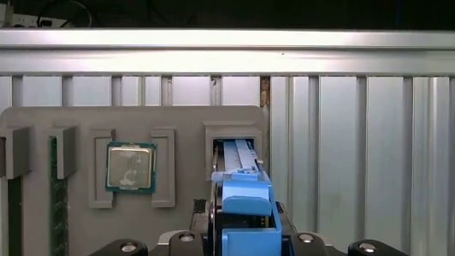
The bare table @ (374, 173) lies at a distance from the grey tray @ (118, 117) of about 8.4 inches.
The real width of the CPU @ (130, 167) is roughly 1.4 inches.
